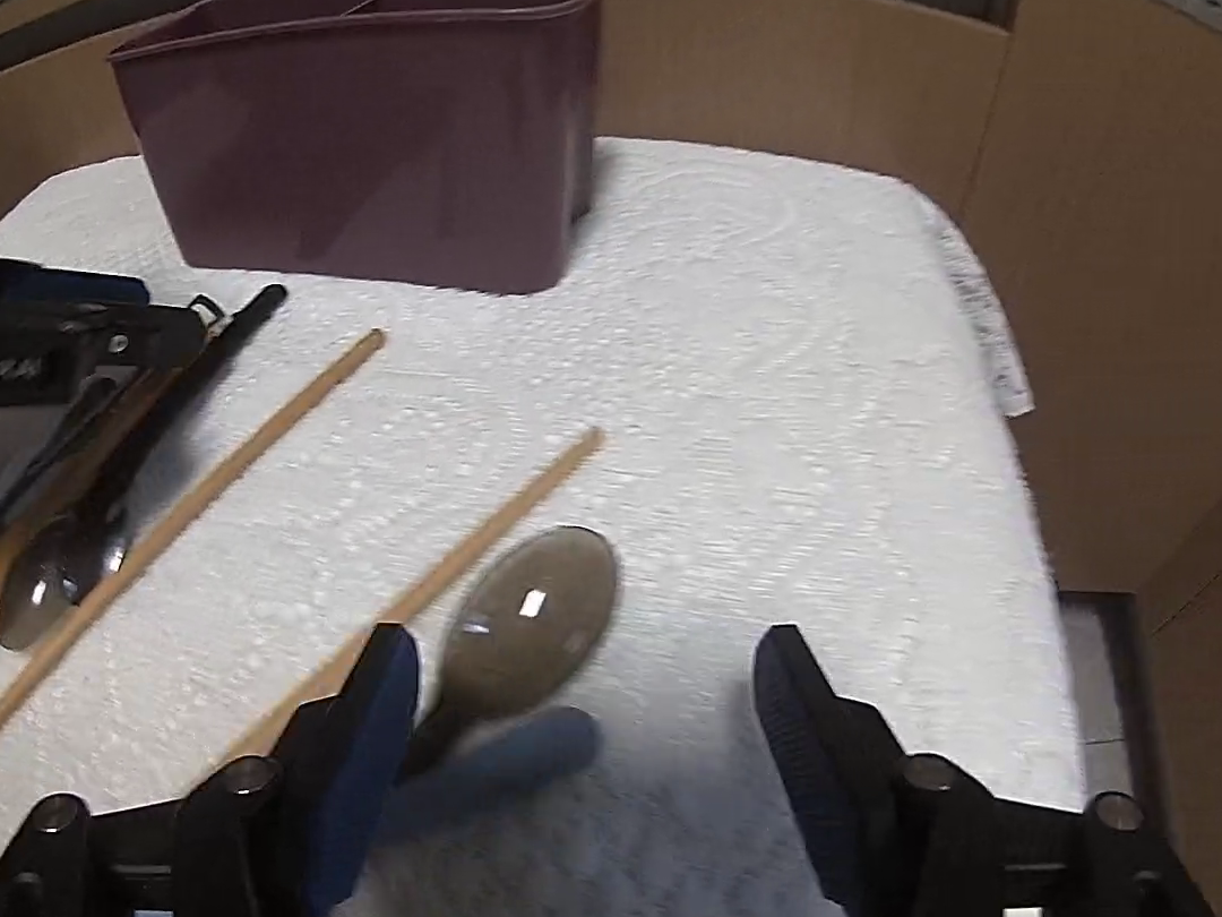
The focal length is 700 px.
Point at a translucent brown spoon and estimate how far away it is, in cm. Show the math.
Location: (534, 618)
Opposite edges: (455, 620), (549, 695)
Apparent size = sqrt((549 - 455)^2 + (695 - 620)^2) = 120 px
Physical size: about 2.8 cm
Distance = focal length * physical size / apparent size = 700 * 2.8 / 120 = 16.3 cm
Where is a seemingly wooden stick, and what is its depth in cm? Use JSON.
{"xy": [145, 553], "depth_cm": 16.7}
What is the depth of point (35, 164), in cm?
36.5
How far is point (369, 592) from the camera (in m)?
0.166
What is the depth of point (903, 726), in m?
0.141
